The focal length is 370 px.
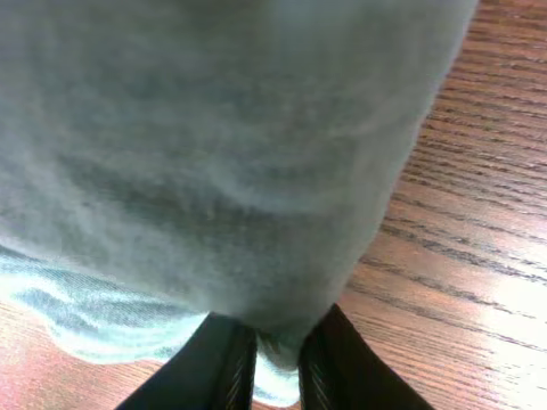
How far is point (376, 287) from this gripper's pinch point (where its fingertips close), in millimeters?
34

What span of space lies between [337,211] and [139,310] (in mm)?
75

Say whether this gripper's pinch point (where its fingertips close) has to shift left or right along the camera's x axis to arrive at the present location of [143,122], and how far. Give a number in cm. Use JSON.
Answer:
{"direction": "left", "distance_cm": 3.1}

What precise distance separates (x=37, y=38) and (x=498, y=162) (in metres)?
0.111

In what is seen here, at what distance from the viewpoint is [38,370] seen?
7.15 inches

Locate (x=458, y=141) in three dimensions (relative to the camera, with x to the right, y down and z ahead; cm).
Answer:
(4.4, -1.5, 8.6)

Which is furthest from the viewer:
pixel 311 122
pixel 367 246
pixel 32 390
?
pixel 32 390

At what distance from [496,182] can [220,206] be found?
0.066m

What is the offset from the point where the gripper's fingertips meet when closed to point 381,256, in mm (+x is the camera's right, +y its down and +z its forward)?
(30, -20, 9)

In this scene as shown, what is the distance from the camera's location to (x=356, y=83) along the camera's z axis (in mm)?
76

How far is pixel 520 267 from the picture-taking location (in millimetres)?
94

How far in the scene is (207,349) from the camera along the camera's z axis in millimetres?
66

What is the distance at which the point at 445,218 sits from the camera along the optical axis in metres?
0.094

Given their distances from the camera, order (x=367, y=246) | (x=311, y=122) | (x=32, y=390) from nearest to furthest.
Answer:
(x=311, y=122) < (x=367, y=246) < (x=32, y=390)

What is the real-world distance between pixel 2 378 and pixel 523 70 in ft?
0.843

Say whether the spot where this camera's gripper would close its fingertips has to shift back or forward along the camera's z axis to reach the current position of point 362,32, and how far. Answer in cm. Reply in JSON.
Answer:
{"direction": "back", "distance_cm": 2.3}

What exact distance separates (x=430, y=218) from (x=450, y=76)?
0.035 metres

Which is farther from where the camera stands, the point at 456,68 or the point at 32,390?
the point at 32,390

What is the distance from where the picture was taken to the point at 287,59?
0.074 m

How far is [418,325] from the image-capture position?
10.9cm

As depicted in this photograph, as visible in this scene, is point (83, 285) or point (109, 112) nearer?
point (109, 112)

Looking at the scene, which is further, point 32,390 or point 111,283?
point 32,390

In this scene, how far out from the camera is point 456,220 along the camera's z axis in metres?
0.093

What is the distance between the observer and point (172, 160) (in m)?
0.089

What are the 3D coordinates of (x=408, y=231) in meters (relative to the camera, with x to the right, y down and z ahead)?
(0.036, 0.007, 0.098)

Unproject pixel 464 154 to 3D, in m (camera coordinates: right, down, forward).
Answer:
(0.045, -0.012, 0.087)

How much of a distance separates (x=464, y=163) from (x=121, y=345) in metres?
0.132
